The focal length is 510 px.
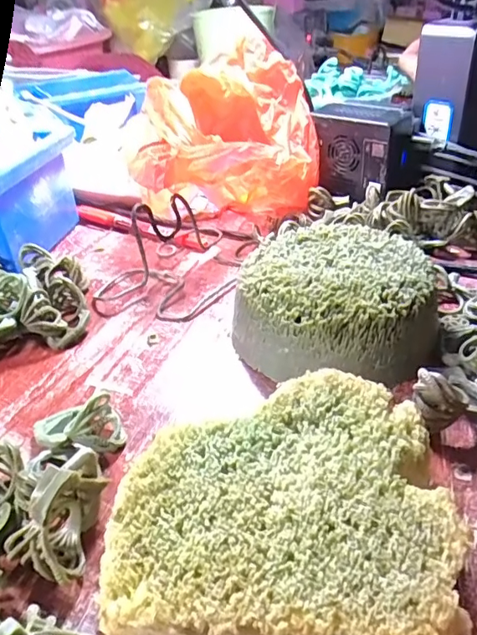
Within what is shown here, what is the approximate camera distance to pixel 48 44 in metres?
0.690

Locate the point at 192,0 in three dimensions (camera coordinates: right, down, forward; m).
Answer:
(-0.071, -0.485, 0.770)

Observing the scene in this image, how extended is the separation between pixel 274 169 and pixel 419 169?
12.8 centimetres

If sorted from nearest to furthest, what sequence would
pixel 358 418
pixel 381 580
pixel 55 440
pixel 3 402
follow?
pixel 381 580, pixel 358 418, pixel 55 440, pixel 3 402

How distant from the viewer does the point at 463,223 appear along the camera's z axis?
34.1 cm

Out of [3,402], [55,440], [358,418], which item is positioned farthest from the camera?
[3,402]

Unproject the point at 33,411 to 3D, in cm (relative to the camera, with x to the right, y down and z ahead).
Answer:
(-10.3, 4.7, 25.6)

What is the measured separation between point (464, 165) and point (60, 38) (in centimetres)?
58.4

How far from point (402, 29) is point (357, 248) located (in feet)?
2.848

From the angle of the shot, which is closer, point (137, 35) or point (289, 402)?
point (289, 402)

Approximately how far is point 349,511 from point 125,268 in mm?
265

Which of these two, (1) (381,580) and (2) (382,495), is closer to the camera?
(1) (381,580)

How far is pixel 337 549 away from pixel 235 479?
0.038 m

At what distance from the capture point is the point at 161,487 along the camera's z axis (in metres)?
0.163

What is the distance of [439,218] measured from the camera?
1.137 ft

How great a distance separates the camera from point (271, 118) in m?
0.422

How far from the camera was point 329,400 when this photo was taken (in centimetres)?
18.8

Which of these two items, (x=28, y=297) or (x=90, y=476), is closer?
(x=90, y=476)

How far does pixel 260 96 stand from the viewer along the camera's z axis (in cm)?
41.9

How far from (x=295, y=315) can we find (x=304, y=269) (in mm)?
34

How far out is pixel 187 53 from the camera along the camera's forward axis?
0.878 m

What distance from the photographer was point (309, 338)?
9.41 inches

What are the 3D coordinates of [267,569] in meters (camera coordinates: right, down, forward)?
(0.008, 0.068, 0.138)
